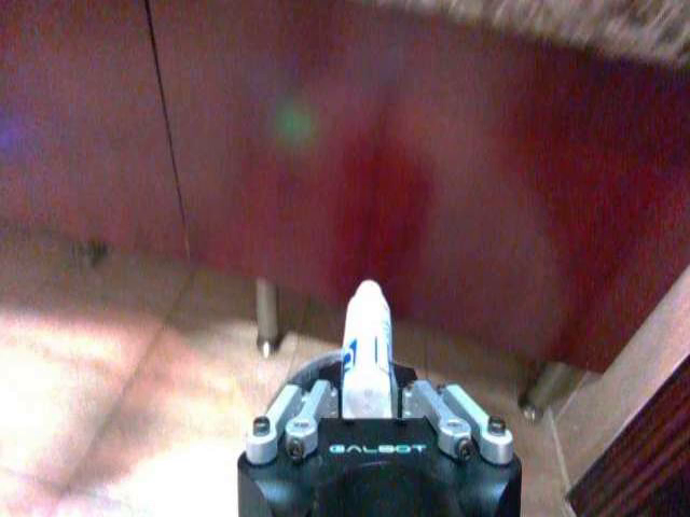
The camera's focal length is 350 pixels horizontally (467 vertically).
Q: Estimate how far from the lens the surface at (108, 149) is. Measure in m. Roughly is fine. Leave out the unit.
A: 0.56
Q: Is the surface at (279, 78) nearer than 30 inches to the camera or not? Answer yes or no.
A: yes
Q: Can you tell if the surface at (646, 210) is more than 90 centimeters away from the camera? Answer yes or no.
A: no
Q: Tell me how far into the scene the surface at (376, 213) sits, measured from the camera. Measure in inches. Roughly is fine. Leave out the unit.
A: 21
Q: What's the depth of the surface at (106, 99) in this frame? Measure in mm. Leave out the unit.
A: 512
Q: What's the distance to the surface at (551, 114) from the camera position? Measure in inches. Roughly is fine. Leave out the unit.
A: 17
